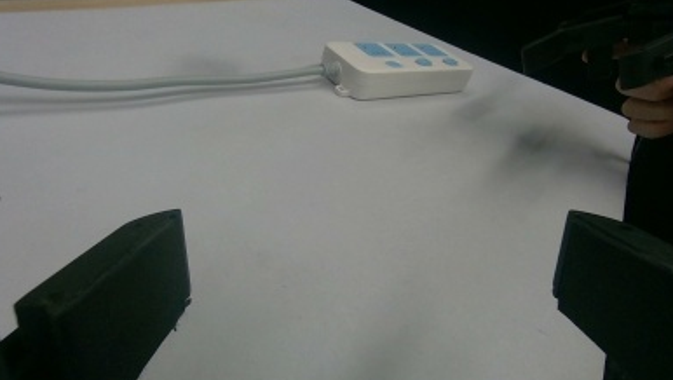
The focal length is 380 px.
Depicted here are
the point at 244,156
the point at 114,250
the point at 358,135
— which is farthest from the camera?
the point at 358,135

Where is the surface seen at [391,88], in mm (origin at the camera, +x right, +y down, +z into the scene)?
(53, -98, 366)

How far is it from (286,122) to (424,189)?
0.383ft

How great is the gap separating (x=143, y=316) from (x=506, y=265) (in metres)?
0.211

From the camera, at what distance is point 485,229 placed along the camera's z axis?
0.250 meters

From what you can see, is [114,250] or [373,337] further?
[373,337]

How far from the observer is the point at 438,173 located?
0.953 ft

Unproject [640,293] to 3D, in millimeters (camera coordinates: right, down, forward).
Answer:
(53, 18, 65)

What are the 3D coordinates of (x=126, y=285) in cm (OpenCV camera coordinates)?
(-3.8, 1.7, 6.7)

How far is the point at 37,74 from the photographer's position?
267mm

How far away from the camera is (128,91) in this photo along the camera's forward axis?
0.277 metres

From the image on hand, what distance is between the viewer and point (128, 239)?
0.240 feet

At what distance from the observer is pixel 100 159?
218 millimetres

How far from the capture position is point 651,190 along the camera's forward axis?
360 millimetres

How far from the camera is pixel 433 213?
0.820 feet

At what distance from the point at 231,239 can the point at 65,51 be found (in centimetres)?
23.5

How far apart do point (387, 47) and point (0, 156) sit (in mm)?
334

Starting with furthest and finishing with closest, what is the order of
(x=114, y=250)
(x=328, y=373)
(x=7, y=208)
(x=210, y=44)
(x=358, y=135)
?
(x=210, y=44), (x=358, y=135), (x=7, y=208), (x=328, y=373), (x=114, y=250)

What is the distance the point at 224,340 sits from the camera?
15.3cm

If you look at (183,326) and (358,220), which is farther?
(358,220)

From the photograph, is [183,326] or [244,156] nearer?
[183,326]

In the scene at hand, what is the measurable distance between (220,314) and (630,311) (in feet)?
0.471

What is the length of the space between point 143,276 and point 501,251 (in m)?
0.217
